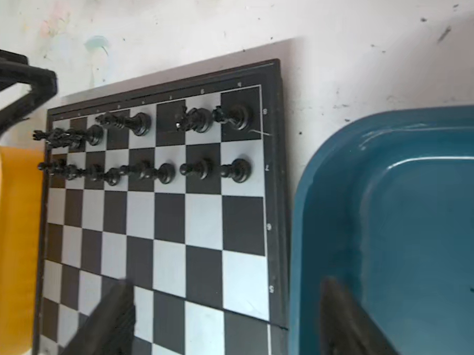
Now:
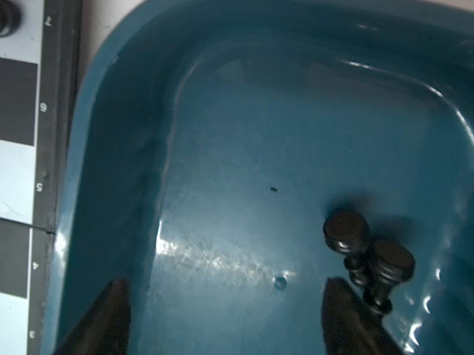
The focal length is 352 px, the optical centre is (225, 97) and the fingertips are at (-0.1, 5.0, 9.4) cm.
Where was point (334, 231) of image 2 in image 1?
out of view
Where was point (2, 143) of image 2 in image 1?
[246, 255]
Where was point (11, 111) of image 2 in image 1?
[250, 231]
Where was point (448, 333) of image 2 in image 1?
out of view
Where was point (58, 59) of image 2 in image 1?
[276, 191]
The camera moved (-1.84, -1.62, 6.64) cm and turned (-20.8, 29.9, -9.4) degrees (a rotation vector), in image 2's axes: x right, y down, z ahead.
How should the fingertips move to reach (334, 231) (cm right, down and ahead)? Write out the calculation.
Match in image 1: out of view, so can't triangulate
Depth by eye ≈ 15.4 cm
Right of the camera ≈ 4.8 cm
Down from the camera ≈ 5.5 cm
From the fingertips = (right, down, depth) − fingertips = (4.8, 5.5, 15.4) − (-0.1, 5.0, 9.4) = (4.9, 0.5, 6.0) cm
If I closed now, would that point be between the fingertips? no
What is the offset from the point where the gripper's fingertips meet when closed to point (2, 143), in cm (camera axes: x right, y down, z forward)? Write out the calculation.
Match in image 1: (246, 255)
Lens distortion: small
Without the rotation = (246, 255) rotated by (20.8, -29.9, 9.4) degrees = (38, 111)
Disparity in x = 38 − 2 = 36 px
Pixels from centre = 38 − 225 = -187 px
Depth = (focal length × move right − pixels from centre × move ahead) ÷ disparity = (352 × (-1.84) − (-187) × 6.64) ÷ 36 = (-647.68 − (-1241.68)) ÷ 36 = 594 ÷ 36 = 16.5 cm
Right of the camera = (x − centre x) × depth ÷ focal length = (2 − 225) × 16.5 ÷ 352 = -10.5 cm
Down from the camera = (y − centre y) × depth ÷ focal length = (143 − 97) × 16.5 ÷ 352 = 2.2 cm
From the fingertips = (right, down, depth) − fingertips = (-10.5, 2.2, 16.5) − (-0.1, 5.0, 9.4) = (-10.4, -2.8, 7.1) cm
If I closed now, would that point be between the fingertips? no
